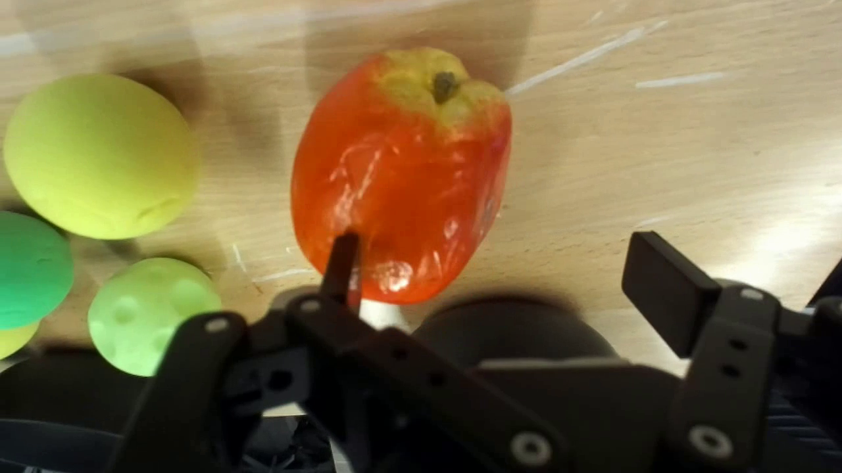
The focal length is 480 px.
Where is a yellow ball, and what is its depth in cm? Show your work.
Pixel: (100, 150)
Opposite edges: (101, 74), (101, 238)
Span in the image = 238 - 74 = 164 px
Actual span ≈ 5.8 cm
Distance from the camera = focal length * actual span / span in the image = 480 * 5.8 / 164 = 17.0 cm
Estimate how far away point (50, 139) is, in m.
0.158
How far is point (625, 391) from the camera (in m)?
0.087
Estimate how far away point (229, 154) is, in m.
0.214
